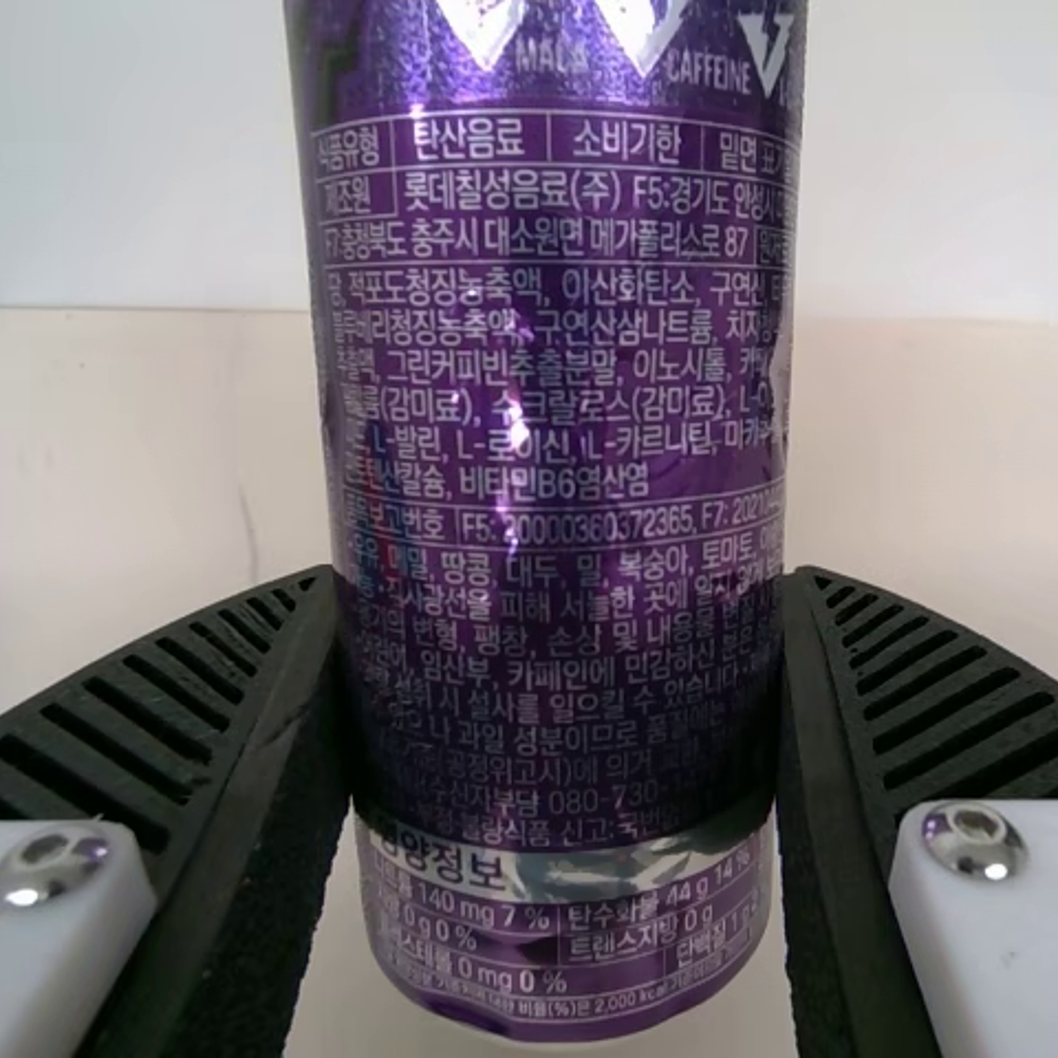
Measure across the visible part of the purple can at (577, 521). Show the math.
True size ≈ 5.3 cm
Edges: (331, 521), (783, 521)
Size in the image = 783 − 331 = 452 px
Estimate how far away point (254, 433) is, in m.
0.24
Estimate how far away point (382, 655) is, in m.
0.10
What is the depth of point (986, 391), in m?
0.29
